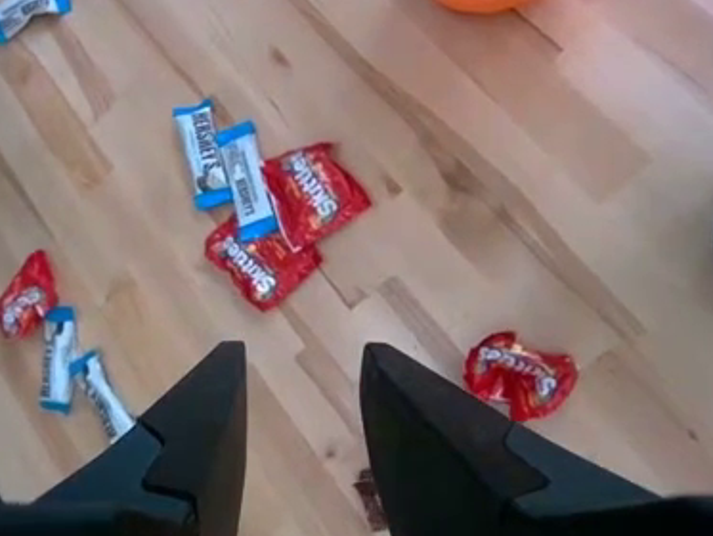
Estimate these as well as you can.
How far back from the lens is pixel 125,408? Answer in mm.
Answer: 504 mm
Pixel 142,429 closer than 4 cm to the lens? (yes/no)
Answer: no
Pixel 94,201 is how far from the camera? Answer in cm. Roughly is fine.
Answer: 53 cm
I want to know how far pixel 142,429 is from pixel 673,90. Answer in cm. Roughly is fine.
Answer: 46 cm
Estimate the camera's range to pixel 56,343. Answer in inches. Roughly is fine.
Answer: 20 in
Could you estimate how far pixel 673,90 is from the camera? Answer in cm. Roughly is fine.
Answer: 44 cm
